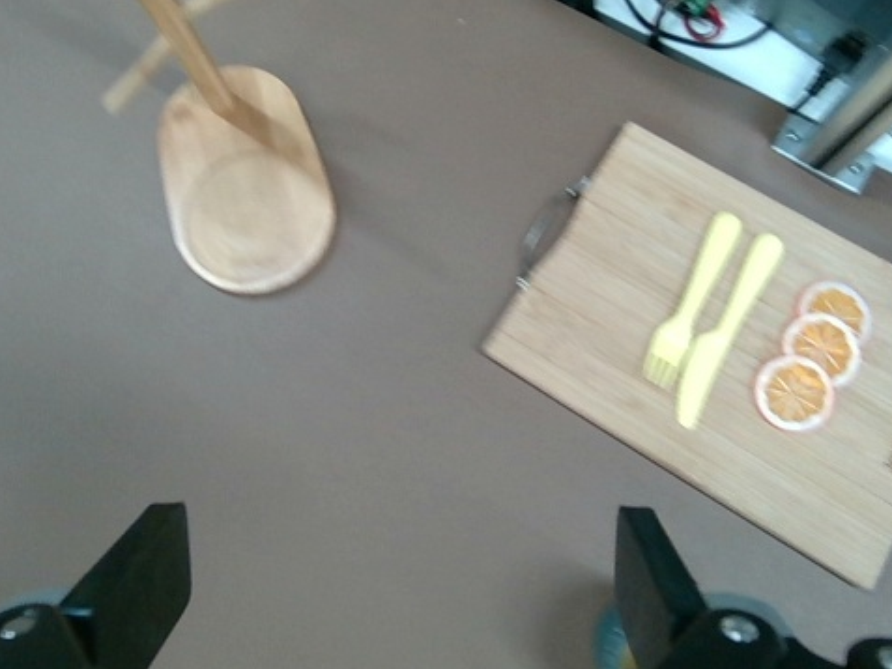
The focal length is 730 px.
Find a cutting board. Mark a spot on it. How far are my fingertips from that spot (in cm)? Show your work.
Where the fingertips would meet: at (401, 547), depth ≈ 16.4 cm
Cutting board: at (834, 490), depth ≈ 53.5 cm
Forward = object depth - fingertip depth = 53.5 - 16.4 = 37.1 cm
Right of the fingertips ≈ 29.9 cm
Down from the fingertips ≈ 9.9 cm
Total distance = √(forward² + right² + down²) = √(37.1² + 29.9² + 9.9²) = 48.7 cm
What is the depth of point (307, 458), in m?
0.568
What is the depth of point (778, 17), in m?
0.665
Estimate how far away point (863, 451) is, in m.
0.542
